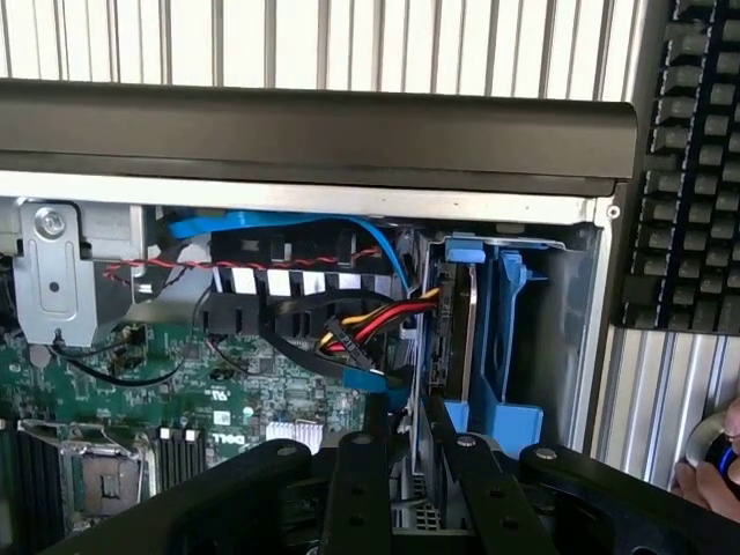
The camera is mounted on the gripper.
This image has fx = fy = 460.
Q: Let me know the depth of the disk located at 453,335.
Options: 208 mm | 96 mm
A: 208 mm
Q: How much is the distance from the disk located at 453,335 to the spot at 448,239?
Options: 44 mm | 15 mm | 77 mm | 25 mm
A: 44 mm
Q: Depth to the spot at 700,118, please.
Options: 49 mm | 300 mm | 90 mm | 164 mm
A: 300 mm
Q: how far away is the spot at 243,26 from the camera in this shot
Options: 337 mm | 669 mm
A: 337 mm
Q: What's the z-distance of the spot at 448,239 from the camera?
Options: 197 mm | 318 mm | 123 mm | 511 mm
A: 197 mm
